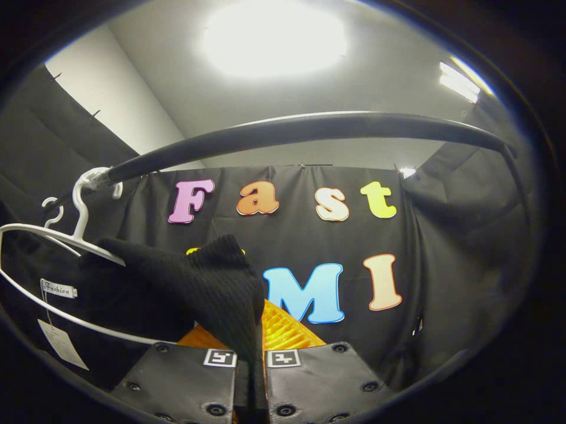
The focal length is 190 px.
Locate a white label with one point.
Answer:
(58, 288)

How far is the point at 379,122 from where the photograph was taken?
0.281 ft

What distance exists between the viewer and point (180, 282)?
0.093m

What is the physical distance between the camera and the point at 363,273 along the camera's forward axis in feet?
2.431

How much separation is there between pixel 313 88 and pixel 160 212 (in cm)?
197.6

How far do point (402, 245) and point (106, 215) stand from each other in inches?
64.28

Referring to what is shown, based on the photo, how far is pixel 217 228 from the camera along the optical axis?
91.3 centimetres

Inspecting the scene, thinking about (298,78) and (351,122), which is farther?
(298,78)

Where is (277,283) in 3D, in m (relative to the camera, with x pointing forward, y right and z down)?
(0.742, -0.015, 0.340)

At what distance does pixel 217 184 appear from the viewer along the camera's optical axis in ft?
3.548

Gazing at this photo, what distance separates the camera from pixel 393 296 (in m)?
0.660

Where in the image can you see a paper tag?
[62,344]

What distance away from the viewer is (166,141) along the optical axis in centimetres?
187.9

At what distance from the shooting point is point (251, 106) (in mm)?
1854

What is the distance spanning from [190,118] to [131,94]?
0.887 meters

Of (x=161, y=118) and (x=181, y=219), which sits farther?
(x=161, y=118)

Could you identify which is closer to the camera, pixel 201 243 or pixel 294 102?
pixel 201 243

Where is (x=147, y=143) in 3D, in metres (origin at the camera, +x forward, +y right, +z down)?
(1.585, -1.469, -0.905)

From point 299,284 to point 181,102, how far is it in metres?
2.369

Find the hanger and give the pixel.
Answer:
[49, 236]
